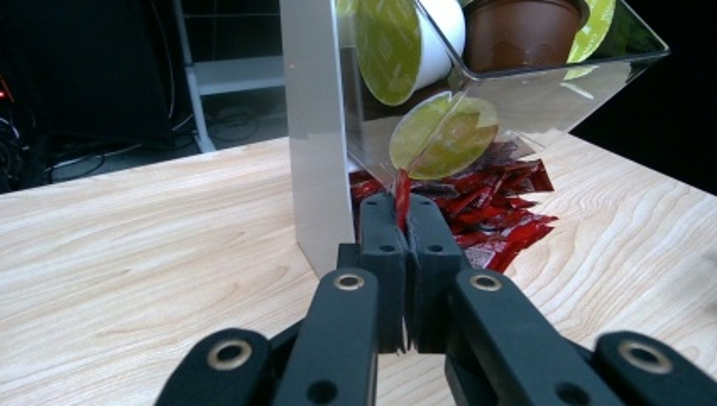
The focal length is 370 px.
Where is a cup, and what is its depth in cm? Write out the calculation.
Position in the image: (521, 29)
Opposite edges: (467, 36), (574, 36)
Apparent span = 574 − 467 = 107 px
Actual span ≈ 4.3 cm
Depth = focal length × actual span / apparent span = 370 × 4.3 / 107 = 14.9 cm
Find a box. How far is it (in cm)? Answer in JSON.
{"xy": [543, 98], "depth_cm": 15.8}
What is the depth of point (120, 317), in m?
0.268
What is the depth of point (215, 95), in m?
2.026
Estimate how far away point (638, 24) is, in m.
0.181
